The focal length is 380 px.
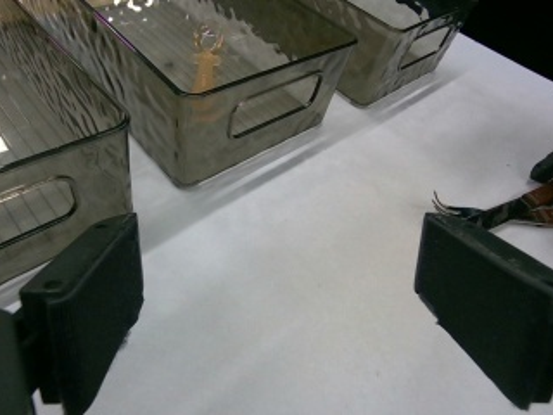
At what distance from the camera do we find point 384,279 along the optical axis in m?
0.242

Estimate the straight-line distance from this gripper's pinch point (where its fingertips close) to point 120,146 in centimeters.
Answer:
10.4

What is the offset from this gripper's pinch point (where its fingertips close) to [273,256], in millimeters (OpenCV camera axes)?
(-4, 23, 120)

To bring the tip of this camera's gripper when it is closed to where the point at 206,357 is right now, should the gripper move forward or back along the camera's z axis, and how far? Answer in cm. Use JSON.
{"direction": "forward", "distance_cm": 7.4}

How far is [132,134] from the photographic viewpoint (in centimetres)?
26.7

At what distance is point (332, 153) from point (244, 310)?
0.156 meters

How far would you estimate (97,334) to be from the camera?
7.2 centimetres

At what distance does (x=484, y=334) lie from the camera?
0.256 ft

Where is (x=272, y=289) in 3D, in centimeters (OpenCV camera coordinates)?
(-0.3, 4.8, 22.0)

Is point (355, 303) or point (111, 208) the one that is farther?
point (355, 303)

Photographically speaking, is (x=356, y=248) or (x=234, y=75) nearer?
(x=356, y=248)

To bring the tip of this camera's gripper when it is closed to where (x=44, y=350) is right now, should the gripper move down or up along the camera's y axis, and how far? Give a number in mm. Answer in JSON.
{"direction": "down", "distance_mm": 18}

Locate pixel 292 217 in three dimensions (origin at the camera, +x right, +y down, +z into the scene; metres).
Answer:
(0.011, 0.006, 0.258)

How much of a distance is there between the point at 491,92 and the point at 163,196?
388 mm

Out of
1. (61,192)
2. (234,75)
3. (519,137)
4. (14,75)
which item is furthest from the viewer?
(519,137)

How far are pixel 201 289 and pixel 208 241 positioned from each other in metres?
0.033

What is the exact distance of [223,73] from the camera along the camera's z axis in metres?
0.343

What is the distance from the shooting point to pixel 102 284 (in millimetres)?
74

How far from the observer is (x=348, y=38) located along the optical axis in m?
0.277

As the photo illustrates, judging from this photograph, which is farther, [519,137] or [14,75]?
[519,137]

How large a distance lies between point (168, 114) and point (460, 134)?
283 mm

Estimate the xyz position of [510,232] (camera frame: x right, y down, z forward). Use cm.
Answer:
(17.7, 1.9, 29.7)

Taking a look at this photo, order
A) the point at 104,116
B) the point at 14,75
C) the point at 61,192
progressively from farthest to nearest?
the point at 14,75 > the point at 61,192 > the point at 104,116

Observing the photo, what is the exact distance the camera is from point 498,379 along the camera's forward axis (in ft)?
0.247

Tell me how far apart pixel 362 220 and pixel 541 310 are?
205 millimetres

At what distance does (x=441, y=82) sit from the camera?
1.396 feet
